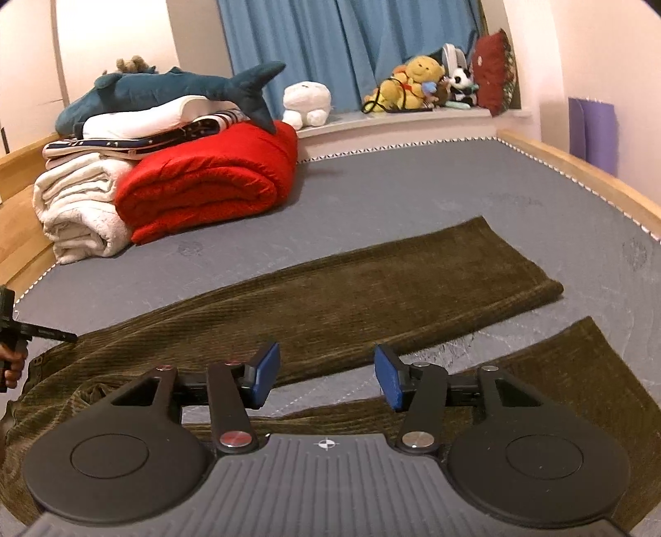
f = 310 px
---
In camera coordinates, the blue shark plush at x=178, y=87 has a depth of 849 millimeters.
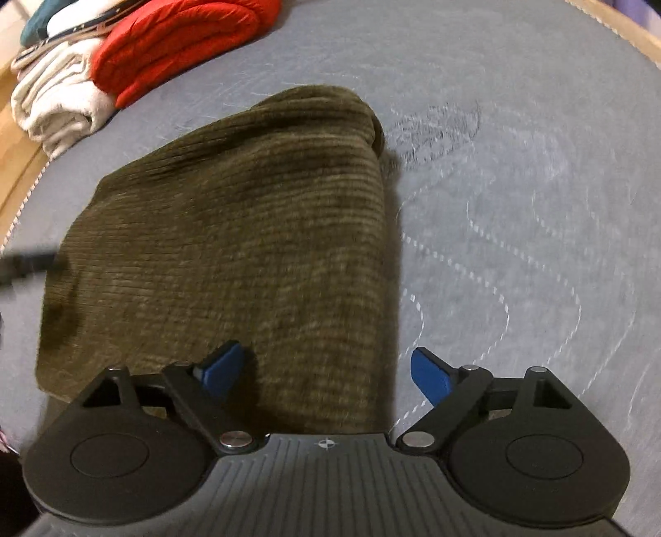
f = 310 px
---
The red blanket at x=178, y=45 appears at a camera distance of 570 millimeters.
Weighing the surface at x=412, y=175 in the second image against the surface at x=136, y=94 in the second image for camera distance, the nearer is the surface at x=412, y=175 in the second image.
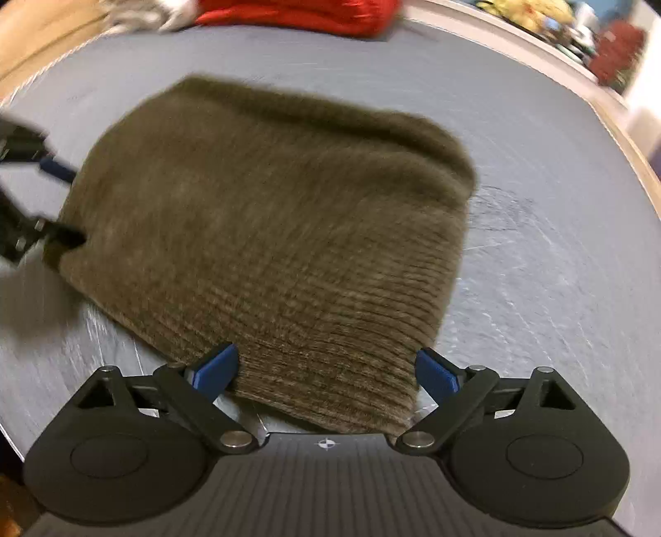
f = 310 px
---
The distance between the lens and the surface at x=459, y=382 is 94 millimeters.
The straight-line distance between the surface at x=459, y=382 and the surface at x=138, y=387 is 103 millimeters.
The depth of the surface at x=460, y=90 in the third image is 504 millimeters.
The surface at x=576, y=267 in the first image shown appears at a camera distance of 389 millimeters.
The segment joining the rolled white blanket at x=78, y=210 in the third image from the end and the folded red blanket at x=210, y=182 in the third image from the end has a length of 606 millimeters.
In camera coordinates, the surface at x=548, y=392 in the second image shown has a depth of 74 millimeters.
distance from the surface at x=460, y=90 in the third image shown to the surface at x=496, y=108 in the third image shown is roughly 81 millimeters
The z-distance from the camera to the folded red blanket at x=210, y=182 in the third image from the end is 786 millimeters.
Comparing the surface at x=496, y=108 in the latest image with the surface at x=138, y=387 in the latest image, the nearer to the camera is the surface at x=138, y=387 in the latest image.
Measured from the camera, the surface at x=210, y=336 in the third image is 169 millimeters away.
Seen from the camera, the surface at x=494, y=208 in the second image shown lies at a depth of 209 millimeters.
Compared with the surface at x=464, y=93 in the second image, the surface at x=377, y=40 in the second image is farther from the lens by 122 millimeters.
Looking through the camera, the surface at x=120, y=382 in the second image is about 76 millimeters away.
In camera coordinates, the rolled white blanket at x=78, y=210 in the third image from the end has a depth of 854 millimeters.
